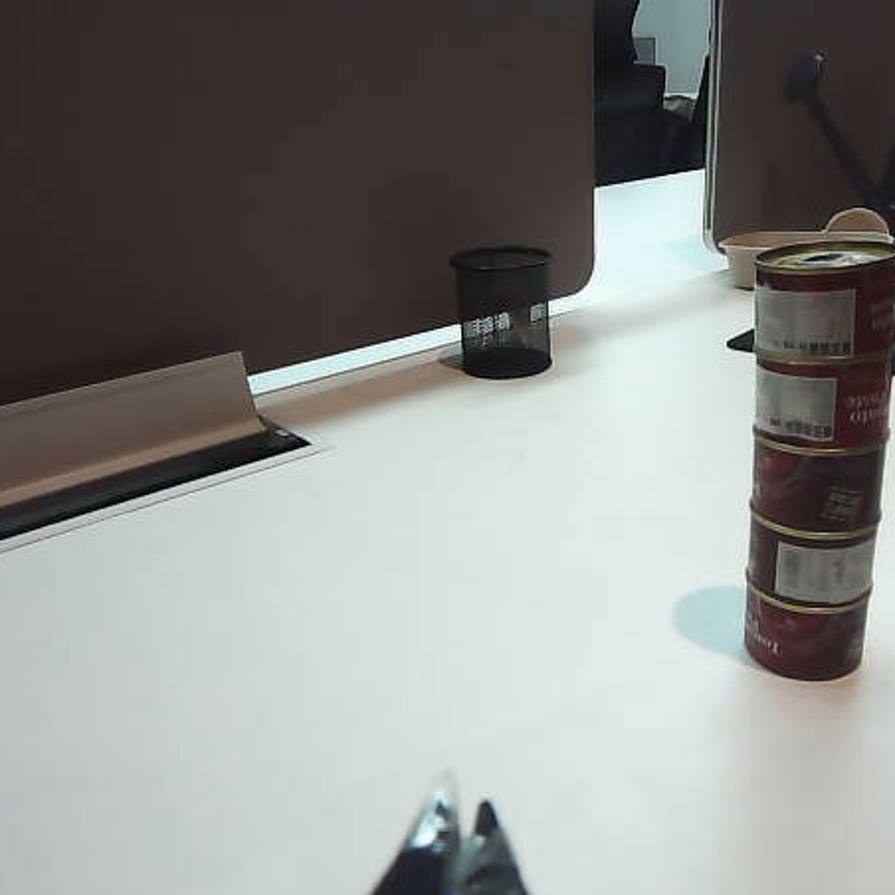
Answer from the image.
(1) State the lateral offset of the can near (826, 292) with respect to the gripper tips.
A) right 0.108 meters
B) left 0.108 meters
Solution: A)
